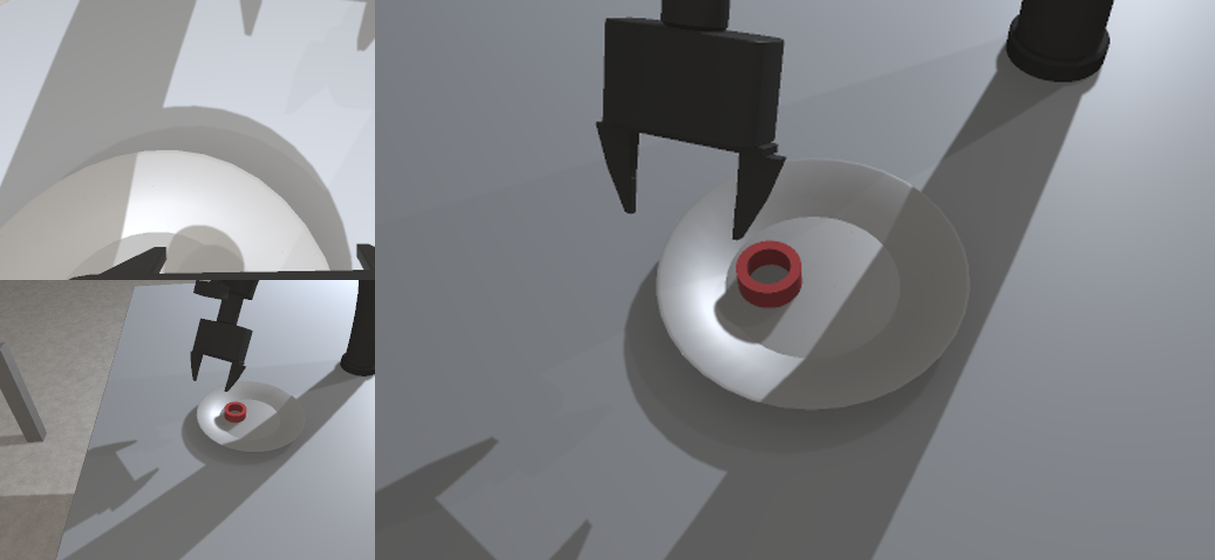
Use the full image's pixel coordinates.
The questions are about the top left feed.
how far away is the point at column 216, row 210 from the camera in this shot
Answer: about 24.8 cm
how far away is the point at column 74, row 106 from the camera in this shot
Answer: about 32.8 cm
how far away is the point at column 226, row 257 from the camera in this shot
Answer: about 24.1 cm
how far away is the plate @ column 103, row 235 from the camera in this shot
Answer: about 26.9 cm
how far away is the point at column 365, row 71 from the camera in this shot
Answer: about 26.8 cm
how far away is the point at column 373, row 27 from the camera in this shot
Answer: about 28.2 cm
